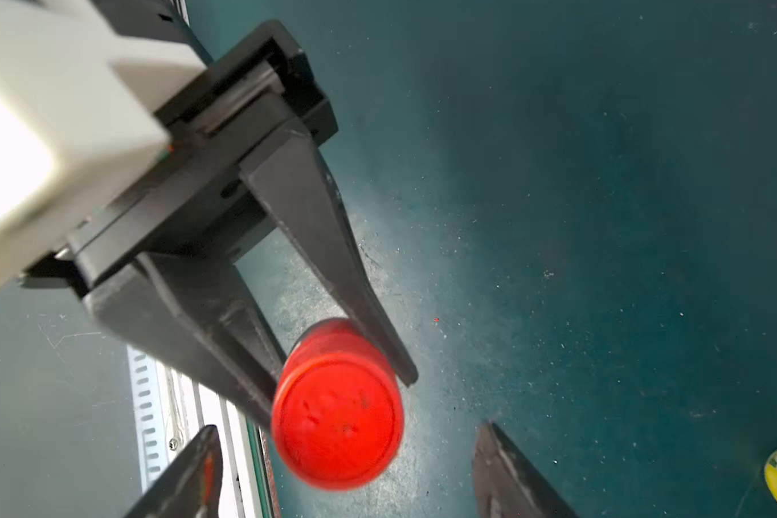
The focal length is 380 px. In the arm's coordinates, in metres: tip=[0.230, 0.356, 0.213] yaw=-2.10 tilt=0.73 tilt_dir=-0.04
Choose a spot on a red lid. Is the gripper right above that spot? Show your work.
Red lid: at (336, 421)
Going straight down, the gripper lands at: (340, 447)
Error right in the picture: about 0.002 m
Error up in the picture: about 0.008 m
Picture right, in the arm's axes = (cos(yaw), sin(yaw)) = (cos(-2.10), sin(-2.10)) = (-0.505, -0.863)
Picture up, in the arm's axes = (-sin(yaw), cos(yaw)) = (0.863, -0.505)
Move = error right * picture right + error up * picture up = 0.002 * (-0.505, -0.863) + 0.008 * (0.863, -0.505) = (0.006, -0.006) m
Target = tip + move = (0.230, 0.356) + (0.006, -0.006) = (0.236, 0.350) m
Distance to move = sqrt(0.006^2 + (-0.006)^2) = 0.008 m
Lined up (within 0.02 m)? 0.008 < 0.02, so yes
